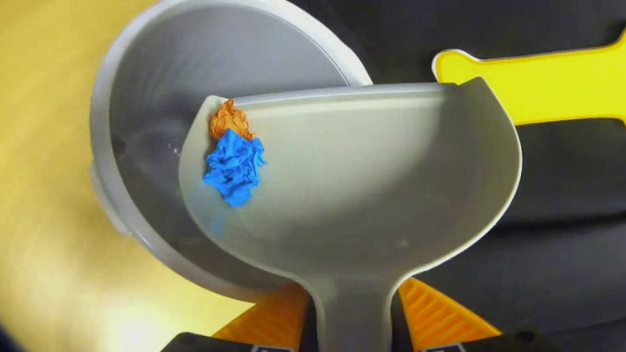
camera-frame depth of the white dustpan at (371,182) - 177 mm
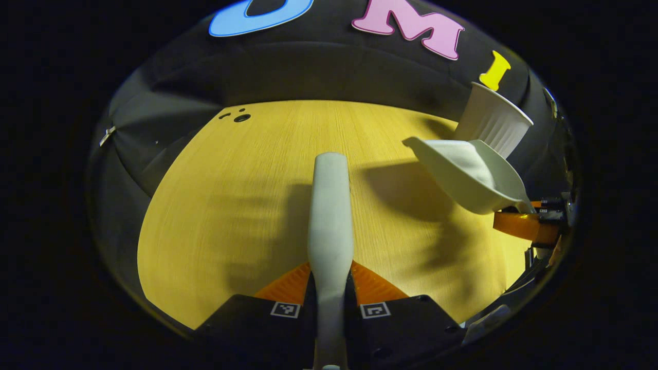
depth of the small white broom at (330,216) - 122 mm
